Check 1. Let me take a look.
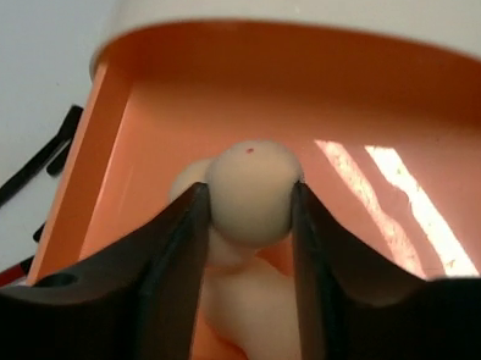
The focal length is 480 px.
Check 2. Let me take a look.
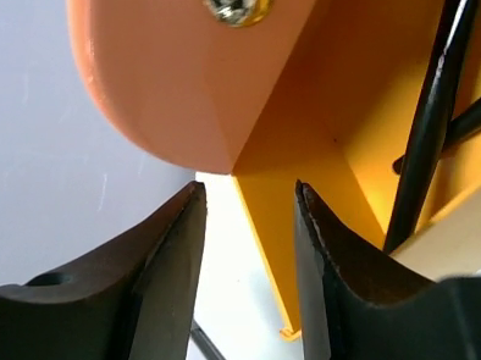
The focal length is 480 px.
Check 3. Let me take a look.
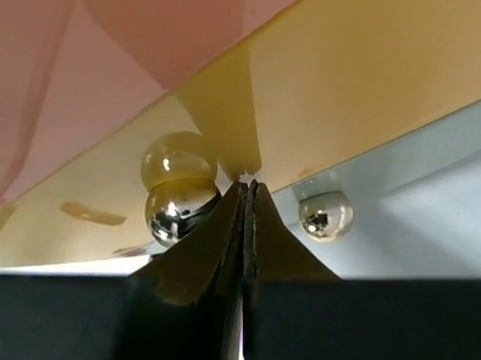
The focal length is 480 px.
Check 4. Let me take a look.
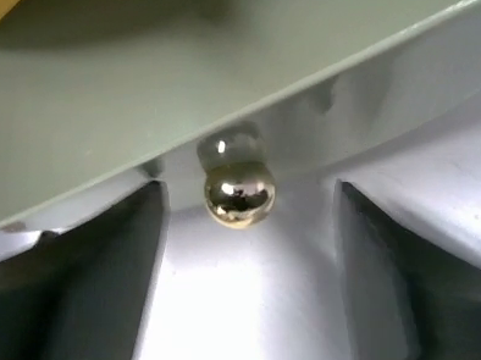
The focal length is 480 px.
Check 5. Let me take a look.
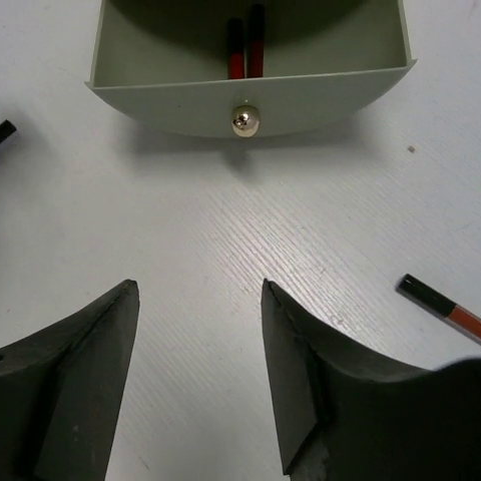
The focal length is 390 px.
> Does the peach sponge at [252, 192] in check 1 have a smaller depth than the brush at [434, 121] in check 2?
yes
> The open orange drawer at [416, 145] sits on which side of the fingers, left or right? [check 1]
right
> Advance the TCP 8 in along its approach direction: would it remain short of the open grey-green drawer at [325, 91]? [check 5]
no
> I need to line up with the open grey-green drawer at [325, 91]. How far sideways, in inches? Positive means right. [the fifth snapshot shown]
3.2
